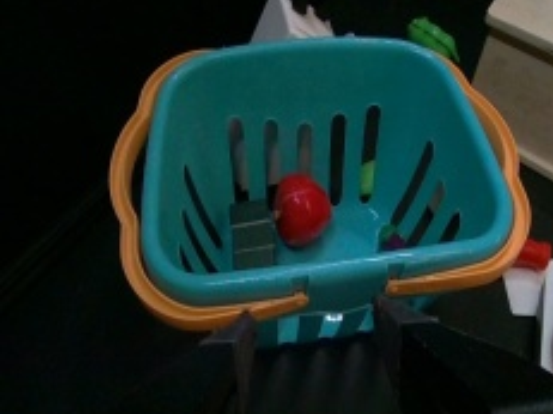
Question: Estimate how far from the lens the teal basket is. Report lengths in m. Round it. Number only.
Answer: 0.33

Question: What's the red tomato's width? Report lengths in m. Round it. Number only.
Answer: 0.05

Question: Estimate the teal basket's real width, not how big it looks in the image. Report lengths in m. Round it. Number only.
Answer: 0.24

